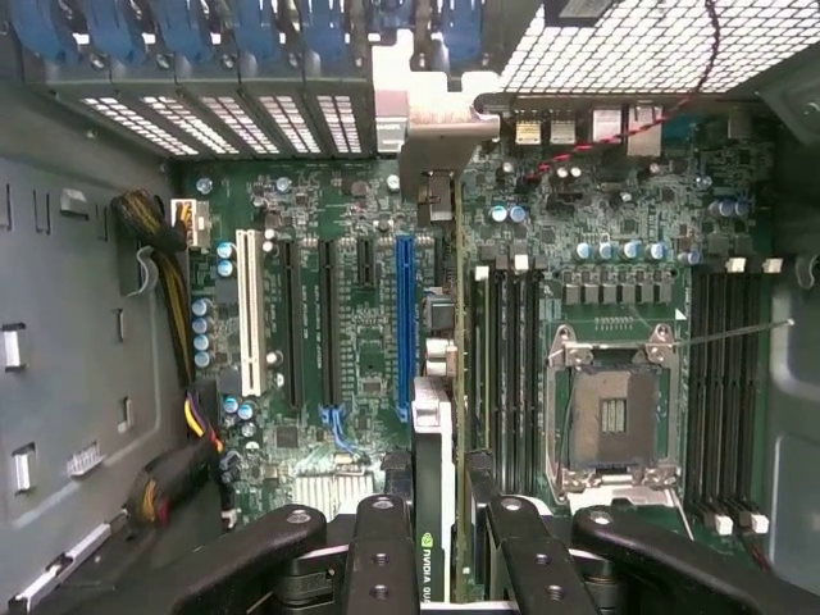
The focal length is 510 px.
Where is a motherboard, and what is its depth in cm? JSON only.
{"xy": [326, 276], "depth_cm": 26.6}
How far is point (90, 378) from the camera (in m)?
0.19
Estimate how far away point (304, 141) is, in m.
0.23
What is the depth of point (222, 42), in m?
0.16
